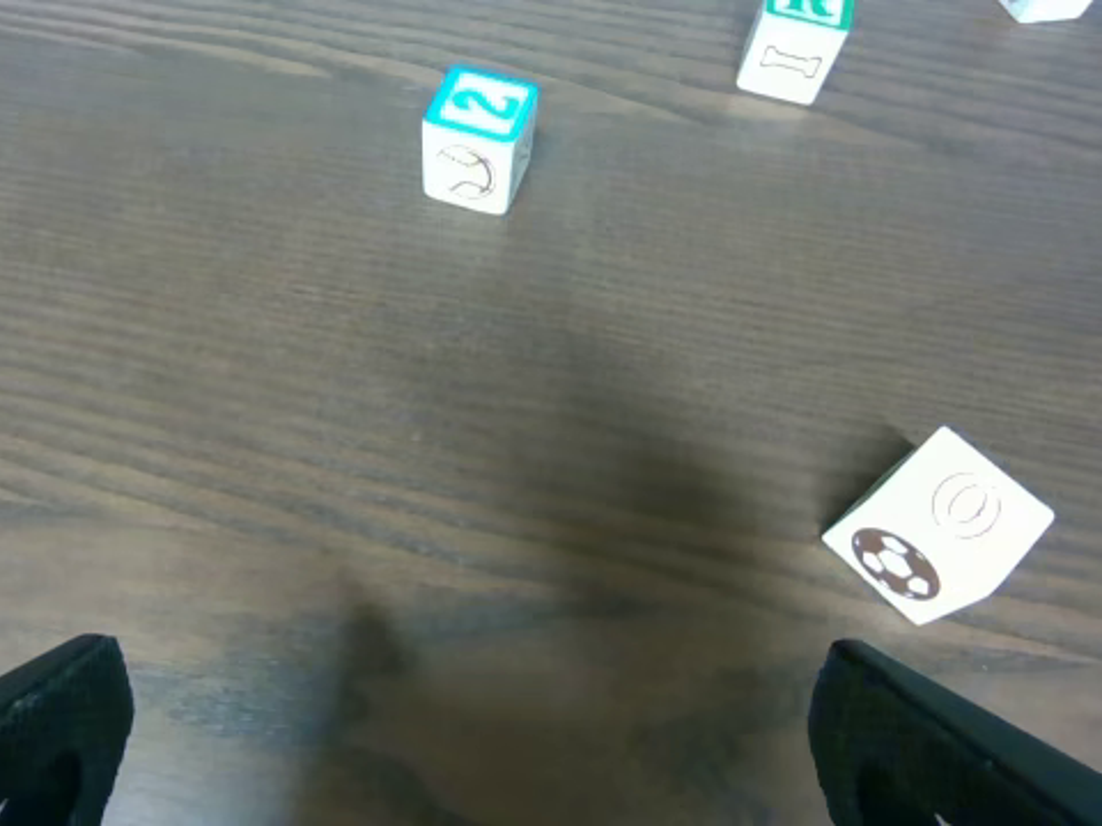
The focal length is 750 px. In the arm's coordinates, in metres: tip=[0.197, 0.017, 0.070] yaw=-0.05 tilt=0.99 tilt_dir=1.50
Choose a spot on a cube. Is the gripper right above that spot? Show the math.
Cube: at (483, 113)
Going straight down, the gripper lands at: (448, 751)
Gap right in the picture ≈ 0.006 m
Gap up in the picture ≈ 0.173 m
Picture right, in the arm's axes = (cos(yaw), sin(yaw)) = (cos(-0.05), sin(-0.05)) = (0.999, -0.050)
Picture up, in the arm's axes = (-sin(yaw), cos(yaw)) = (0.050, 0.999)
Move = gap right · picture right + gap up · picture up = 0.006 · (0.999, -0.050) + 0.173 · (0.050, 0.999) = (0.015, 0.173) m
New position = tip + move = (0.197, 0.017) + (0.015, 0.173) = (0.212, 0.190) m
Length of the move = √(0.015² + 0.173²) = 0.174 m
Lined up (within 0.02 m)? 0.174 ≥ 0.02, so no
